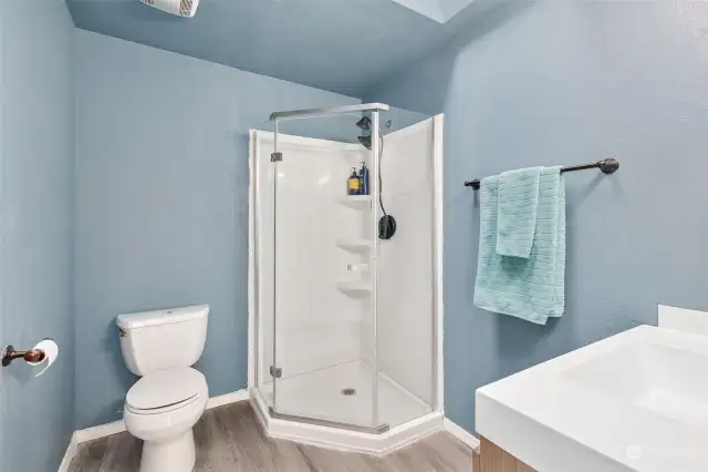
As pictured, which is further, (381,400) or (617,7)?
(381,400)

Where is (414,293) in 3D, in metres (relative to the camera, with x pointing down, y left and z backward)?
(0.37, -0.39, -2.26)

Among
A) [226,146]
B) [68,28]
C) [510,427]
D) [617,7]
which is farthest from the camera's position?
[226,146]

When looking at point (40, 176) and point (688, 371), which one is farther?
point (40, 176)

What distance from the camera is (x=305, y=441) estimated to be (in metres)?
1.89

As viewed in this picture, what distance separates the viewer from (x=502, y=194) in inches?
60.6

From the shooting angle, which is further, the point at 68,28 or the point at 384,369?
the point at 384,369

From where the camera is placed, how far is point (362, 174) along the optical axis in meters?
2.41

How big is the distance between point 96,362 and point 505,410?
221cm

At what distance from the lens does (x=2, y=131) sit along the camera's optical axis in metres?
1.00

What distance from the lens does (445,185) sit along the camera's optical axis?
203cm

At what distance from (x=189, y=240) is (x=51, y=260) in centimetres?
76

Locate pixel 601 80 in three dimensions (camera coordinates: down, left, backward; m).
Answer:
(-0.59, -0.94, -1.32)

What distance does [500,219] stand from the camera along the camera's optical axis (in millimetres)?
1532

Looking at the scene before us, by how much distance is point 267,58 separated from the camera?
85.9 inches

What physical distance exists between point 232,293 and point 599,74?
224 centimetres

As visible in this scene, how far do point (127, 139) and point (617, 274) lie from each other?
2.49m

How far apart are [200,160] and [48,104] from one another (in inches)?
32.7

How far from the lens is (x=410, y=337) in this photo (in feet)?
7.50

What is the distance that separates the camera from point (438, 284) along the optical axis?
207 centimetres

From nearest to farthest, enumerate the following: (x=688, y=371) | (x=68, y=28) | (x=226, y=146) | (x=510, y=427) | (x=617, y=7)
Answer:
(x=510, y=427), (x=688, y=371), (x=617, y=7), (x=68, y=28), (x=226, y=146)

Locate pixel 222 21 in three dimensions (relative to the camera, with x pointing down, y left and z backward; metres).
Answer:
(-1.12, 0.68, -1.81)

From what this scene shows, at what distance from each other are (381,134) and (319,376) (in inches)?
69.0
